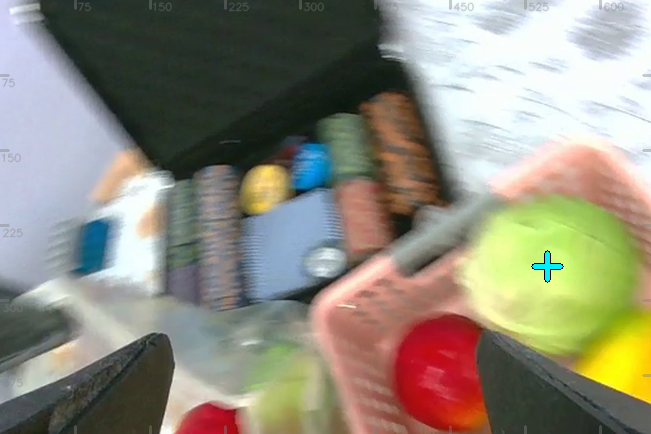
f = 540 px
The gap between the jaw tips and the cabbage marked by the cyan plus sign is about 182 millimetres.
